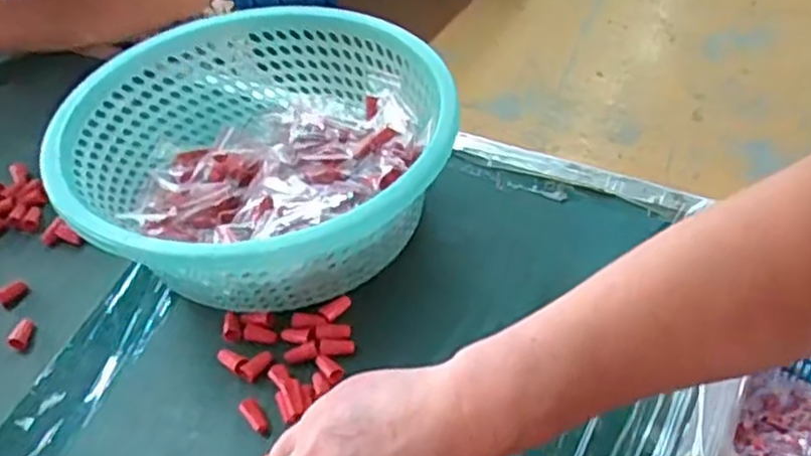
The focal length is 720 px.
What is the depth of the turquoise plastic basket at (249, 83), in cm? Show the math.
Opposite edges: (39, 156), (451, 156)
Physical size ≈ 30.6 cm
Apparent size = 451 - 39 = 412 px
Depth = focal length * physical size / apparent size = 720 * 30.6 / 412 = 53.5 cm
